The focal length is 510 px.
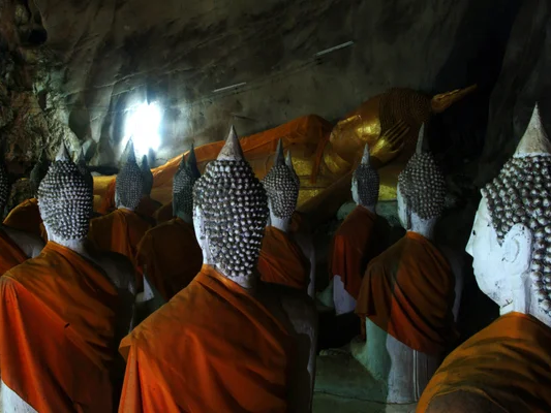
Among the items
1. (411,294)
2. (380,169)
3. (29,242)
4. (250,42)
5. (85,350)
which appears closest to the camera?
(85,350)

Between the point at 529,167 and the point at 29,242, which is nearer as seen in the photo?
the point at 529,167

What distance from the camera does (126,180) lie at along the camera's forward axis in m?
5.47

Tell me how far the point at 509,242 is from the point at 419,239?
5.18 ft

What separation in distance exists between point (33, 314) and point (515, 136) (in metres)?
6.25

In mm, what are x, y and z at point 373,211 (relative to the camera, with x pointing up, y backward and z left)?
(-48, -5271, -1018)

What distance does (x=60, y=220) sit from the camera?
273cm

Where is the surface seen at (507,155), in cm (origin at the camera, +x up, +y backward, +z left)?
(68, -679, -309)

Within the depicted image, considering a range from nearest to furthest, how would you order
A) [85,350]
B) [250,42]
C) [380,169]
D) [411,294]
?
1. [85,350]
2. [411,294]
3. [380,169]
4. [250,42]

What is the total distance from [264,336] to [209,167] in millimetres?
655

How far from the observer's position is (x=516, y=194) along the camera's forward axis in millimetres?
1542

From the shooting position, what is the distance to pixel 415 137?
8.19 meters

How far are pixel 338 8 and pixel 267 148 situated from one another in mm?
3204

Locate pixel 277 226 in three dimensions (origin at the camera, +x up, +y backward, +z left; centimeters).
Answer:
(-16, -401, -2)

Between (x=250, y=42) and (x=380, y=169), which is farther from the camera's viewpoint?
(x=250, y=42)

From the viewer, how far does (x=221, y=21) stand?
1109cm

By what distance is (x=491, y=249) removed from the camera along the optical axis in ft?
5.29

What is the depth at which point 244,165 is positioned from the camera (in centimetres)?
193

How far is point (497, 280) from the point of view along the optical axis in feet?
5.24

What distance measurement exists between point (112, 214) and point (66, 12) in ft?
26.6

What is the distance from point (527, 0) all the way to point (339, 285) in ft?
18.5

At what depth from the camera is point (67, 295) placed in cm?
249

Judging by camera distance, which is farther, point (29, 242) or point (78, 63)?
point (78, 63)
